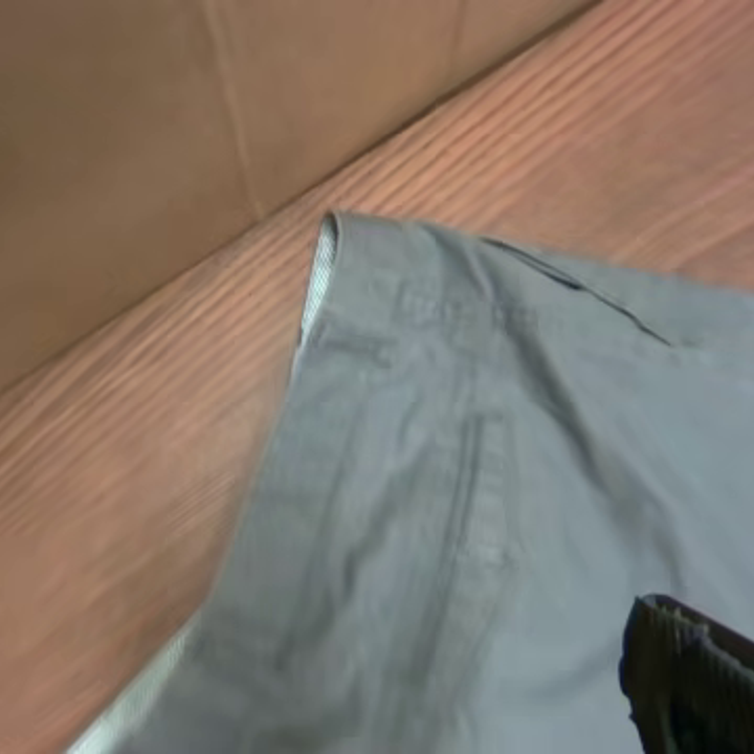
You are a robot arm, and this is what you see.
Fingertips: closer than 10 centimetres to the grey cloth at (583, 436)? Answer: Nope
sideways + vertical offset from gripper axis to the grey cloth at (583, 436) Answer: Right: 13.8 centimetres, down: 10.1 centimetres
